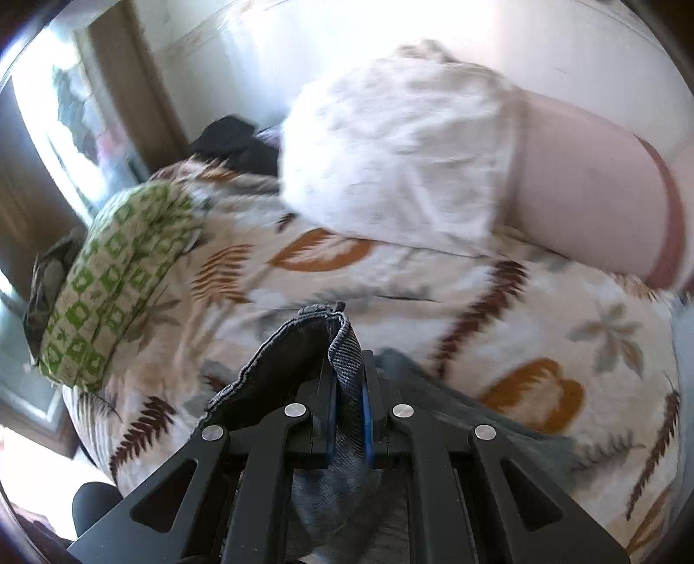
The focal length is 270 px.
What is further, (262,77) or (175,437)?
(262,77)

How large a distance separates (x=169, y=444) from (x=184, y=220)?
417 millimetres

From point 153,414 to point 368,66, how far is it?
0.621m

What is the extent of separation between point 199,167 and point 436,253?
23.70 inches

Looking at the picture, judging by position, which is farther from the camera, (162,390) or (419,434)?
(162,390)

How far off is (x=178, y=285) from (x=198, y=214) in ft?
0.679

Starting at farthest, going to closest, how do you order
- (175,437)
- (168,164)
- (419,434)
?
(168,164)
(175,437)
(419,434)

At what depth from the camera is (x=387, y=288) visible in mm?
341

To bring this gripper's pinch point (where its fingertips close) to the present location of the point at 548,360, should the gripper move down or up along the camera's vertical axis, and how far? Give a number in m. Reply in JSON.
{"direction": "down", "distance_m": 0.045}

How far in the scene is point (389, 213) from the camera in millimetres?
356

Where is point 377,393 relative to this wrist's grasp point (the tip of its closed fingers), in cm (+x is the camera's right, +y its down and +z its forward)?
(1.0, -0.1, -4.3)

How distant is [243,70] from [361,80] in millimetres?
618

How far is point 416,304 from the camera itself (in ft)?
1.030

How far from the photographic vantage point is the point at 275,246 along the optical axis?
43.2 centimetres

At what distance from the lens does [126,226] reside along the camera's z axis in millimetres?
340

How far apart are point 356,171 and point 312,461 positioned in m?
0.353

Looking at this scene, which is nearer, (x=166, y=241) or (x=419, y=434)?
(x=419, y=434)

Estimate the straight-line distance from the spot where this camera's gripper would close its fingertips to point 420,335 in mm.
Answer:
186

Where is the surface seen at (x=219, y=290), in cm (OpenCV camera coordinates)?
(-19.3, 0.1, 38.0)

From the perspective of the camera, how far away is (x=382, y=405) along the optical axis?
0.079m

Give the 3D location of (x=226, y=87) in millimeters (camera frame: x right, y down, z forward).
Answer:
(-439, -751, 705)

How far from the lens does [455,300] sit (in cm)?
30.9

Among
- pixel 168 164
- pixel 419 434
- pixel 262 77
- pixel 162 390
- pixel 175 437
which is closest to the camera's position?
pixel 419 434

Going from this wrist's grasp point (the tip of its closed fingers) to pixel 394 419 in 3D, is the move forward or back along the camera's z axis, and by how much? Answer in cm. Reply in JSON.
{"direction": "back", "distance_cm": 5.7}

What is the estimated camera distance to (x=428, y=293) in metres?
0.324

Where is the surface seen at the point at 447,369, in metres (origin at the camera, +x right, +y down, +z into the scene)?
(0.111, 0.086, 0.264)

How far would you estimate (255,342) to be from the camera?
1.065 ft
